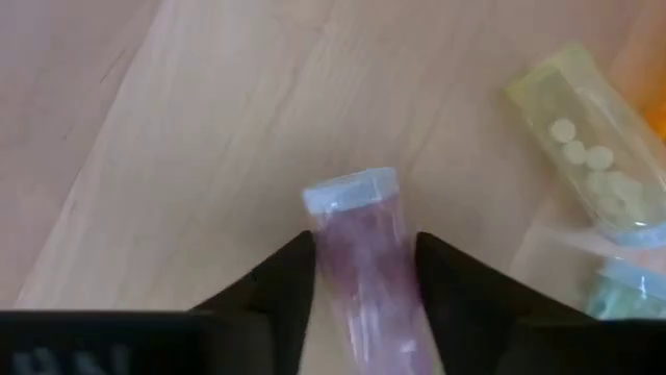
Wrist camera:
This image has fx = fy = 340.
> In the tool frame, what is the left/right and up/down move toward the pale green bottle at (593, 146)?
Right: 73mm and up: 32mm
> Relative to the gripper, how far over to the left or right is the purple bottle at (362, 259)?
Left: 2mm
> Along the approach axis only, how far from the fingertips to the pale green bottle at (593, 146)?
~10mm
